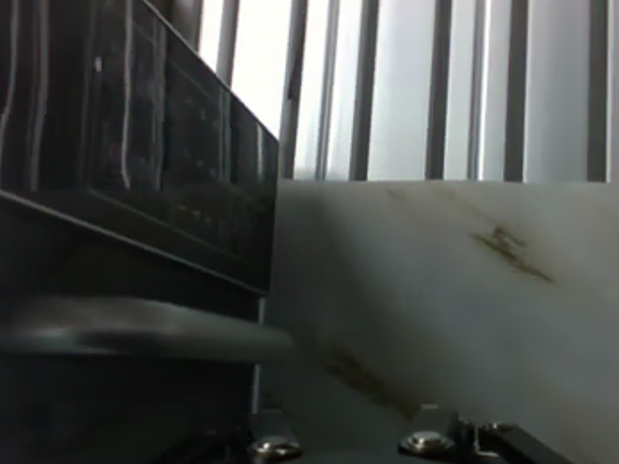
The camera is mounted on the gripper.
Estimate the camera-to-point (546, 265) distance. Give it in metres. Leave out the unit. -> 0.390
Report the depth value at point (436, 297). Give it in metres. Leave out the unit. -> 0.400
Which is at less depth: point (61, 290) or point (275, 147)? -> point (61, 290)
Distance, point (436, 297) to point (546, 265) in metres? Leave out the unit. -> 0.057
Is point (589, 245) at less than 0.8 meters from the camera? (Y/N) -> Y
